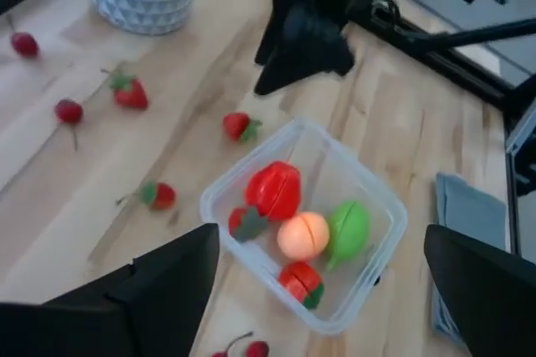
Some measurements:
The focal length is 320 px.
> Within 4 cm, is the end effector aimed at the peach-yellow round toy fruit at column 304, row 231? Answer yes or no.
no
> What forward distance along the approach axis separates the fingertips from the peach-yellow round toy fruit at column 304, row 231? [cm] Digits only.
17.9
